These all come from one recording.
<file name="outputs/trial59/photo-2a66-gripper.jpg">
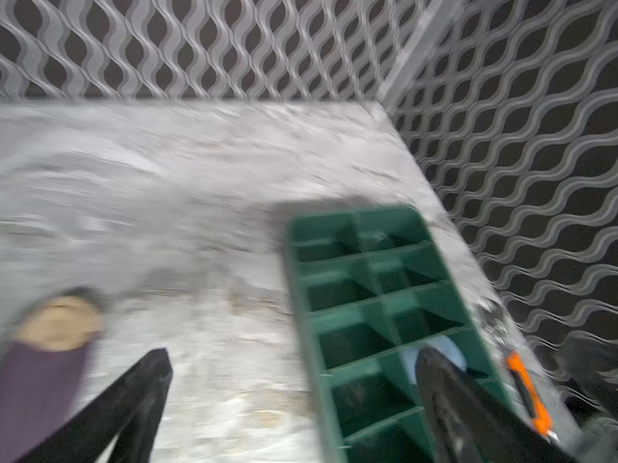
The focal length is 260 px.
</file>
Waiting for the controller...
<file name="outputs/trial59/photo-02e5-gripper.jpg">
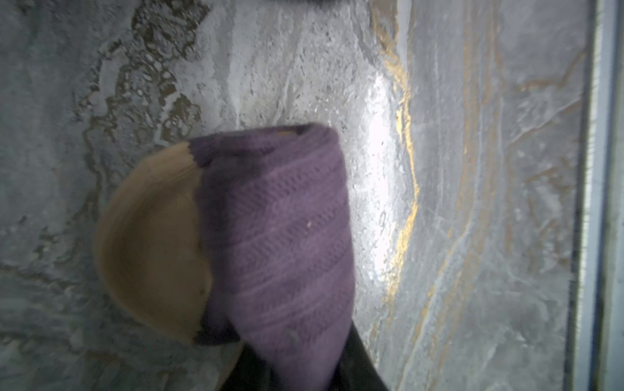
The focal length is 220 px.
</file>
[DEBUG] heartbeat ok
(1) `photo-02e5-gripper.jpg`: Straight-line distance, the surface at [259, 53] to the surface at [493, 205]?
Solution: 124mm
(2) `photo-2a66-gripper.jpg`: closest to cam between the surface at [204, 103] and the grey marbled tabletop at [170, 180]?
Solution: the grey marbled tabletop at [170, 180]
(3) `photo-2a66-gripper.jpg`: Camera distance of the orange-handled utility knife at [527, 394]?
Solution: 451mm
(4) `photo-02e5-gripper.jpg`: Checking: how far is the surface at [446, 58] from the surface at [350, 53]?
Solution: 43mm
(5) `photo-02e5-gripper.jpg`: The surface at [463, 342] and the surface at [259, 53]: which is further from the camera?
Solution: the surface at [463, 342]
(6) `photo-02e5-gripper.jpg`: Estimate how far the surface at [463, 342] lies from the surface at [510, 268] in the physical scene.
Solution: 42mm
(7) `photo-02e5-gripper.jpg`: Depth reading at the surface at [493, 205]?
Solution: 105mm
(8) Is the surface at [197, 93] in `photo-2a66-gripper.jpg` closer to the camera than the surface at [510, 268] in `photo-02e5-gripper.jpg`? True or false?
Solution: false
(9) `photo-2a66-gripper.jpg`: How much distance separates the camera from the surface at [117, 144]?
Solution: 408mm
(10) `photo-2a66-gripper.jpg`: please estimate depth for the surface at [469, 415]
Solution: 75mm
